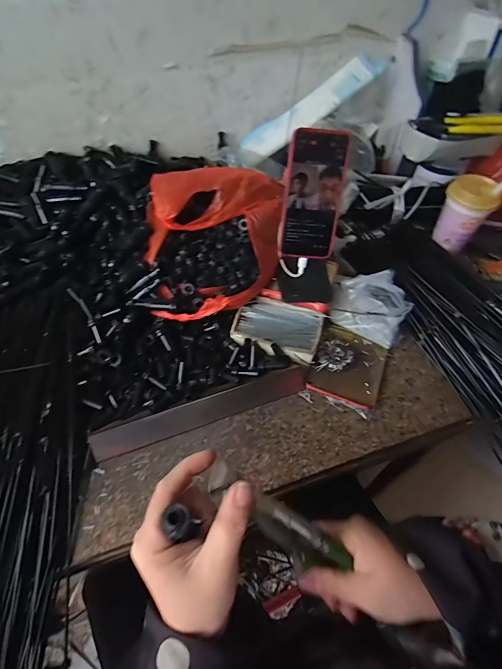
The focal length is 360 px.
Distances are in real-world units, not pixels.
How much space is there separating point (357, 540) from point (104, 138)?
2.519 feet

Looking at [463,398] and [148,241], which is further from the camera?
[148,241]

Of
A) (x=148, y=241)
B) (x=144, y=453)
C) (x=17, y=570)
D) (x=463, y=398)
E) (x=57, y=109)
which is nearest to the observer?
(x=17, y=570)

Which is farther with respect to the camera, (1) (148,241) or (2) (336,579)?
(1) (148,241)

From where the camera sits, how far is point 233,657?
0.237 metres

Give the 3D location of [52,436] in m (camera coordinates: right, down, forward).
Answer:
(-0.240, 0.124, 0.431)

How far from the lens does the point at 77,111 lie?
0.640 m

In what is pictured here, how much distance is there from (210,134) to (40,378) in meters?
0.586

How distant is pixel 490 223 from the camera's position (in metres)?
0.862

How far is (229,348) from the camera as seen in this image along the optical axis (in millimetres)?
521

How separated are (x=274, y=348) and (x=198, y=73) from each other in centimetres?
53.4

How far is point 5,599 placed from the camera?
13.49 inches

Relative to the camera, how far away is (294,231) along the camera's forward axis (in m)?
0.513

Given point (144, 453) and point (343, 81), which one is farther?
point (343, 81)

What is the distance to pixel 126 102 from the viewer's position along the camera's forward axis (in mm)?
656

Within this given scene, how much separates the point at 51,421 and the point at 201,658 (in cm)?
32.0

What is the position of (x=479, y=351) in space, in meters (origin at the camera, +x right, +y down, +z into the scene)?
(0.322, 0.024, 0.500)

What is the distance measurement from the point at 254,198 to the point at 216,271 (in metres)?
0.138

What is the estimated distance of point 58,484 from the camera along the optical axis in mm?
410

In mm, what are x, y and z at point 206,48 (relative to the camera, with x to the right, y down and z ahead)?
(-79, -503, 625)

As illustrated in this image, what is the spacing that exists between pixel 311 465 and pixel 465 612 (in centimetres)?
22.4

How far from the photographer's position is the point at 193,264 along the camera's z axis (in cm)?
57.1

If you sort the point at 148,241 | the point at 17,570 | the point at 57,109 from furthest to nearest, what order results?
the point at 57,109, the point at 148,241, the point at 17,570
